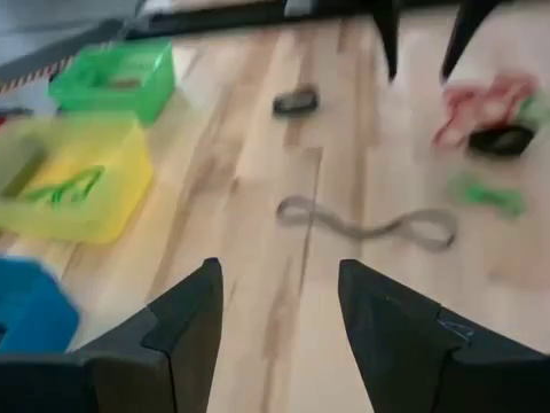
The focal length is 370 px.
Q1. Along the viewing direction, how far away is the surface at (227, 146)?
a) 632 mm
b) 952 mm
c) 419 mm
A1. c

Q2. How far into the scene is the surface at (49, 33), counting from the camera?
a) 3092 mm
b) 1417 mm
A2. a

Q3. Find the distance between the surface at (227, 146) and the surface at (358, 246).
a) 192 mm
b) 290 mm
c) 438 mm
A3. a

